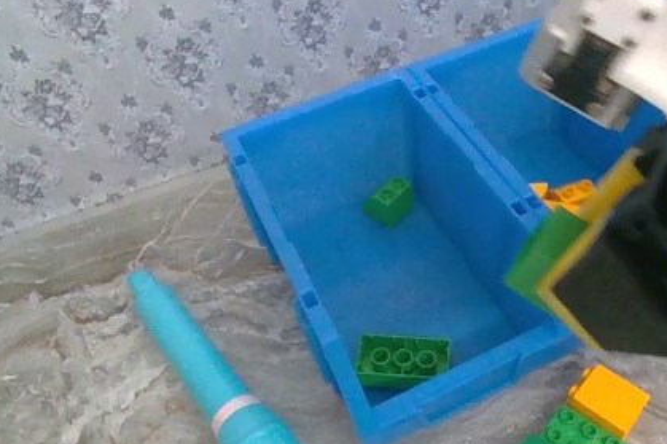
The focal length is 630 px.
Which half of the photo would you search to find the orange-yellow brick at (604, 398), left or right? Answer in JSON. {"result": "right"}
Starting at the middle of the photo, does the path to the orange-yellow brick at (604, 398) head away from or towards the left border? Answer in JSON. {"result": "away from"}
